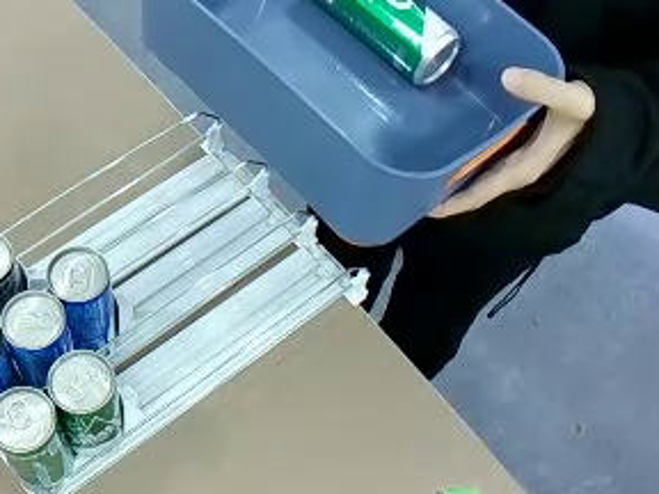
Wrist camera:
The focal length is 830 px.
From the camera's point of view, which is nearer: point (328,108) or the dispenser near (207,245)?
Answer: In this photo, of point (328,108) and the dispenser near (207,245), the one closer to the camera is point (328,108).
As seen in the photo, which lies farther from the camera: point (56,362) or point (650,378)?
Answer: Of the pair point (56,362) and point (650,378), the one farther out is point (650,378).
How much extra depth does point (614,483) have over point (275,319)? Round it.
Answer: Relative to point (275,319), point (614,483) is further back by 98 centimetres.
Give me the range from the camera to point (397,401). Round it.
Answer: The camera sees point (397,401) at a depth of 78 centimetres.
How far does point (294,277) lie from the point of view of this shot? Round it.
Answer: Point (294,277) lies at roughly 82 centimetres from the camera.
